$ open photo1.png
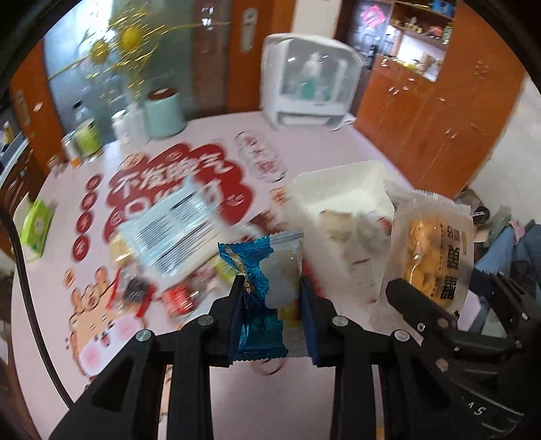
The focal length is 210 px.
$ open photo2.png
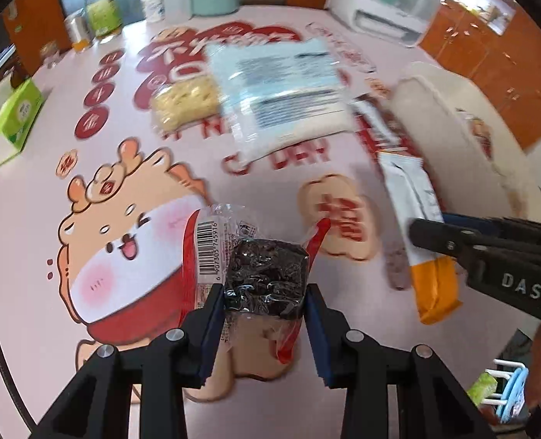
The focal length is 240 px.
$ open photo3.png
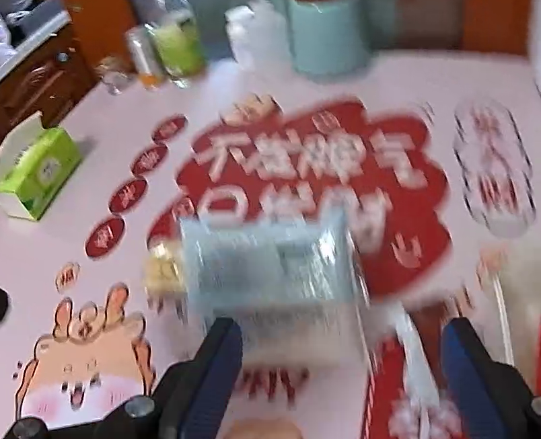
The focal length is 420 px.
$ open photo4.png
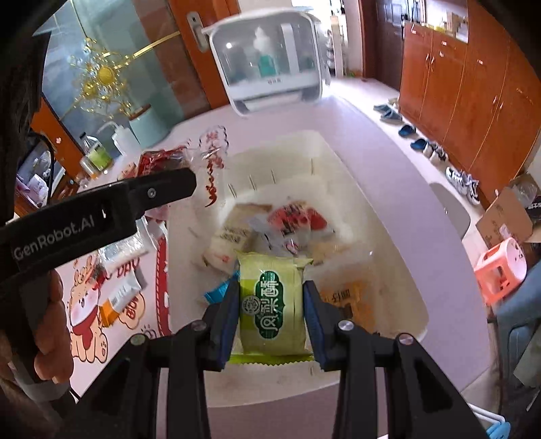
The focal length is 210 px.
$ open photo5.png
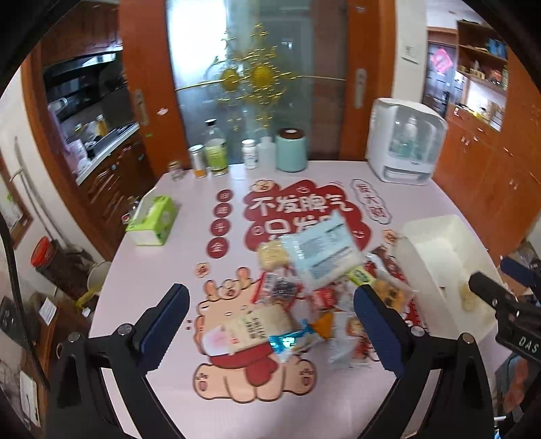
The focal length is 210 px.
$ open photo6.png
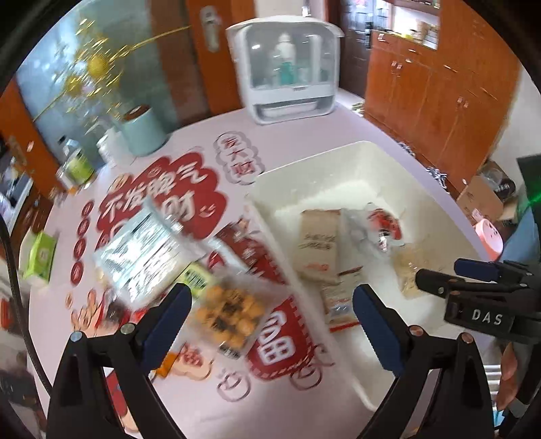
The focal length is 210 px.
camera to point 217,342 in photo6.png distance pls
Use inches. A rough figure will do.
8 in

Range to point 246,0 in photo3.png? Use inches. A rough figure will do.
25 in

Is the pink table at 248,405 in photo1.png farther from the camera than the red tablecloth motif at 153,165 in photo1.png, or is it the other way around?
the red tablecloth motif

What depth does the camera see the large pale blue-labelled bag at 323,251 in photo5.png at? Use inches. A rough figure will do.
15 in

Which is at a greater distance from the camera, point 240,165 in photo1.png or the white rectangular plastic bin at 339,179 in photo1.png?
point 240,165 in photo1.png

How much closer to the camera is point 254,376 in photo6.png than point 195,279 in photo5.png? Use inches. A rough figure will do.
8 in

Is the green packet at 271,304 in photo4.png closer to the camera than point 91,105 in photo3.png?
yes

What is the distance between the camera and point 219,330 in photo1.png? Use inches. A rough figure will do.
3 in

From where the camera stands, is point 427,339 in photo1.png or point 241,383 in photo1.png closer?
point 427,339 in photo1.png

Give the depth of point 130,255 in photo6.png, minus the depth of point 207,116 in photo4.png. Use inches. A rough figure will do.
-13 in

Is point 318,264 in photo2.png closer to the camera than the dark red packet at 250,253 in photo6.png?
yes

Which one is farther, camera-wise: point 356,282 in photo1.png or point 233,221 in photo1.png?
point 233,221 in photo1.png

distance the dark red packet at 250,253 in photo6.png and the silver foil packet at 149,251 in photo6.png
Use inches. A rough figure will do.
6 in

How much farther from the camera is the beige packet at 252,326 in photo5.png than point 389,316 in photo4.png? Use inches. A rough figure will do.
5 in

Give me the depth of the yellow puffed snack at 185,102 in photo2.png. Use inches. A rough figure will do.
9 in

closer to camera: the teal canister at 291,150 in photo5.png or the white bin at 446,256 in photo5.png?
the white bin

